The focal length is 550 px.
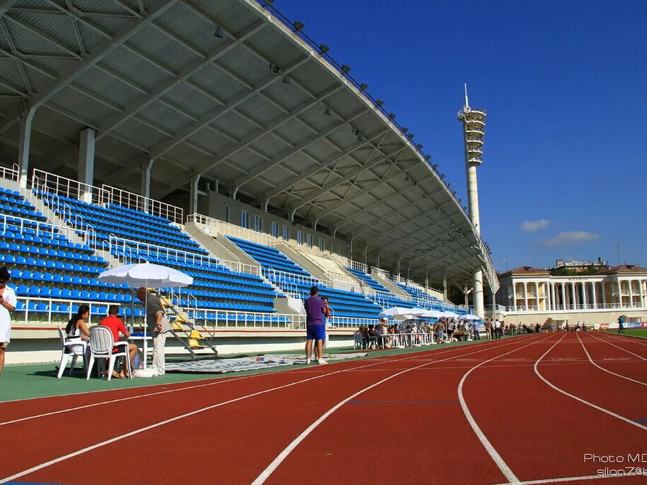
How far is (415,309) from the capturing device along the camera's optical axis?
3192 cm

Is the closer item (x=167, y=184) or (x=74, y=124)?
(x=74, y=124)

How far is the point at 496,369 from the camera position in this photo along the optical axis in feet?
38.0

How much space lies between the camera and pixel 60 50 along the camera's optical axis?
806 inches

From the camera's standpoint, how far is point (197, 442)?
15.1 feet

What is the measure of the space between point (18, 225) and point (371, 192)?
2739cm

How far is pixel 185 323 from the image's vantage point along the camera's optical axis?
1716 centimetres

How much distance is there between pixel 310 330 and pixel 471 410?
749cm

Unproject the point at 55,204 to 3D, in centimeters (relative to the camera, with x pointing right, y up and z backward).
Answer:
(-1038, 148, -2170)

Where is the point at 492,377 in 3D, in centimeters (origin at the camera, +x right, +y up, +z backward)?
(301, -241, -977)

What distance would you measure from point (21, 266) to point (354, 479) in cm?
1480

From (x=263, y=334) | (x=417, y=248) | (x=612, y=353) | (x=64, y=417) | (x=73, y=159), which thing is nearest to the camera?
(x=64, y=417)

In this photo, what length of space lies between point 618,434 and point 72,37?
21.2 m

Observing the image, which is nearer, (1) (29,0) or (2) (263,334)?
(1) (29,0)

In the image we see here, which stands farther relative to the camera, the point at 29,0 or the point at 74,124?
the point at 74,124

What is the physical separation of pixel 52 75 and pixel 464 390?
20.6 m

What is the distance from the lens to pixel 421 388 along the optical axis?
819 cm

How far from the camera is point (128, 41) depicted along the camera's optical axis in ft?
68.3

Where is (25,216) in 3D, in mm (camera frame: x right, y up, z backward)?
(-10404, 895, -19656)

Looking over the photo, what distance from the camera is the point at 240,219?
120 ft

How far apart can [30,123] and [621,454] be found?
2491cm

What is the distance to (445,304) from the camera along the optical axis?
68.3 metres

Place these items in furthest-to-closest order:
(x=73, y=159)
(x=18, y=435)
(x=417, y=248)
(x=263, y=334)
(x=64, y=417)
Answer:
(x=417, y=248)
(x=73, y=159)
(x=263, y=334)
(x=64, y=417)
(x=18, y=435)
